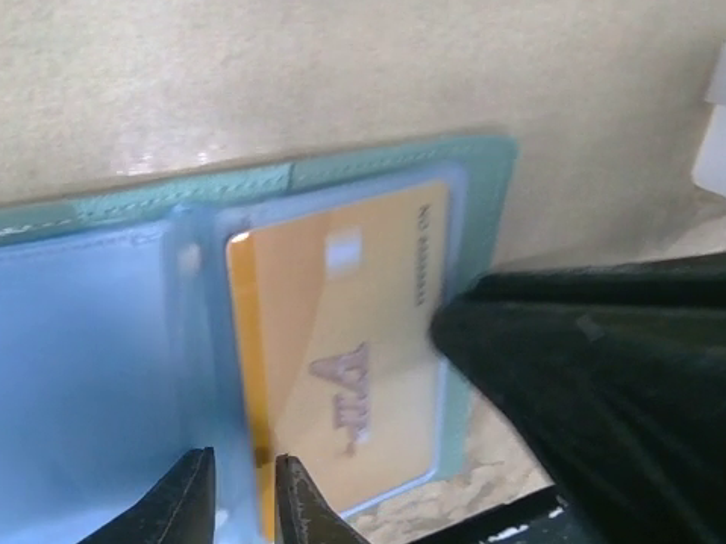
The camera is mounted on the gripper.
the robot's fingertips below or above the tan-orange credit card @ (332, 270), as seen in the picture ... below
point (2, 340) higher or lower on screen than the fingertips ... higher
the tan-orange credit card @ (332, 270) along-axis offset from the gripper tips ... 3 cm
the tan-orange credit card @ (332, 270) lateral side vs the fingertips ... right
